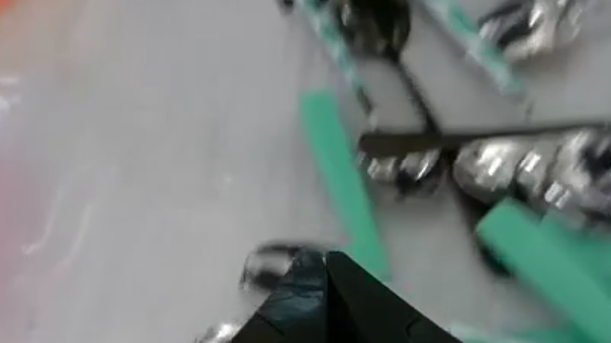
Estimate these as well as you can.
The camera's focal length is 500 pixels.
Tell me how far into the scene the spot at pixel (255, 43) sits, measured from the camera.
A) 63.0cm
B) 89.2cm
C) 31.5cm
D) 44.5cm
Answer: C
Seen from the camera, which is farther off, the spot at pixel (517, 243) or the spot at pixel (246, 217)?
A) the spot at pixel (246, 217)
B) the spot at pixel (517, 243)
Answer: A
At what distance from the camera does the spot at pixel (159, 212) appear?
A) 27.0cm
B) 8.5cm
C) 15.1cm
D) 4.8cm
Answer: A
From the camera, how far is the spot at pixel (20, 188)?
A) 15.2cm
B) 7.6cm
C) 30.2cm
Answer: C
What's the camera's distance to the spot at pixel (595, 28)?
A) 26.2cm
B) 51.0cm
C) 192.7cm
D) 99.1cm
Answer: A
